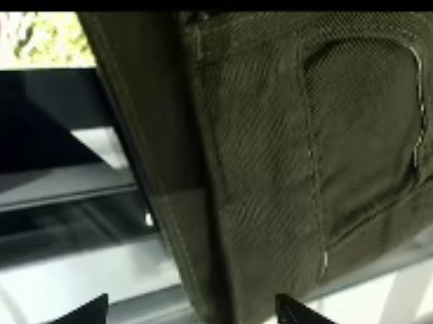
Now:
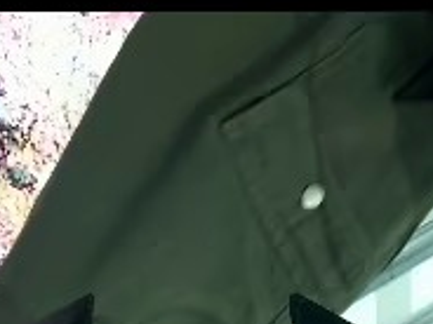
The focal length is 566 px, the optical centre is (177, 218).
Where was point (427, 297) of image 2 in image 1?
out of view
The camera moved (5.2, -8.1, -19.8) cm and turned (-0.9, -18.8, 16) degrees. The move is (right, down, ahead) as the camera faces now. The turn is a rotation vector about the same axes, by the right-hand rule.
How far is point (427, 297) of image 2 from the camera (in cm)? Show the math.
Match in image 1: out of view, so can't triangulate
Depth by eye ≈ 46.3 cm
